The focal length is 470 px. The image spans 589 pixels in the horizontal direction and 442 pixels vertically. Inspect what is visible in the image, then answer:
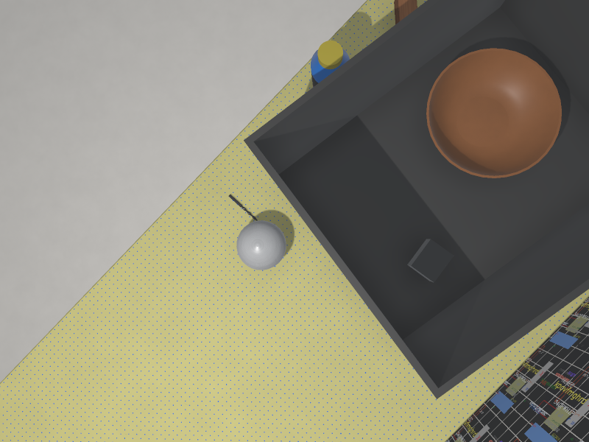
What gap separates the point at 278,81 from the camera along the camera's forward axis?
52.62 inches

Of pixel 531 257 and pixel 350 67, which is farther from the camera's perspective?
pixel 531 257

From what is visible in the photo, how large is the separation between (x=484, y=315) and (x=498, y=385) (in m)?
0.180

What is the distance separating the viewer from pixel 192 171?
134.3 centimetres

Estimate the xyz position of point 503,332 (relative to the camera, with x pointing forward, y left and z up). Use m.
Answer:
(0.444, -0.196, -0.105)

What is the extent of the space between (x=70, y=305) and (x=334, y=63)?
3.728 feet

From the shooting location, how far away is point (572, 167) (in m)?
0.639

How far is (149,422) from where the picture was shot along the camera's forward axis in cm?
67.0

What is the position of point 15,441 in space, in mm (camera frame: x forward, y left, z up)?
(684, 404, -320)

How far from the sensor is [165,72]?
136.4 centimetres

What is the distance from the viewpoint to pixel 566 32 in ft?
1.893

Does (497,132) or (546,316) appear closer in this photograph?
(546,316)

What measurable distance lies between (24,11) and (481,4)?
54.20 inches

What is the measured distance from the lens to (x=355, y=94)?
1.823ft

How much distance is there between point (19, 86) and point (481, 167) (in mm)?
1352

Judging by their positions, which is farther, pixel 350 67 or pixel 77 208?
pixel 77 208

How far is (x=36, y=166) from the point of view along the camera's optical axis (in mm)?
1381
